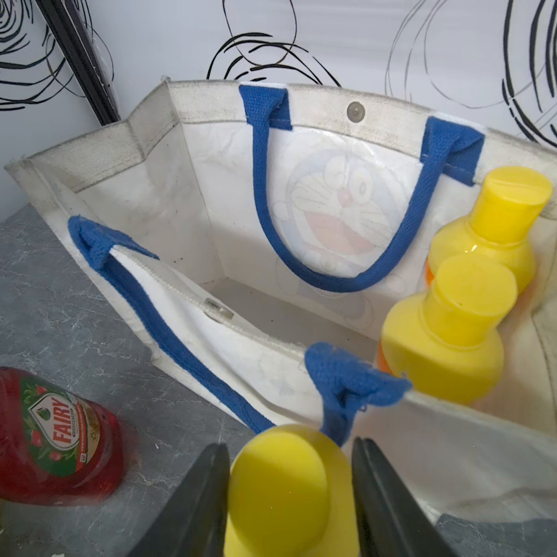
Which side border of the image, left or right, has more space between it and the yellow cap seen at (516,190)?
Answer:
left
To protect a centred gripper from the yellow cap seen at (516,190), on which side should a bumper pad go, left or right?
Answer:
right
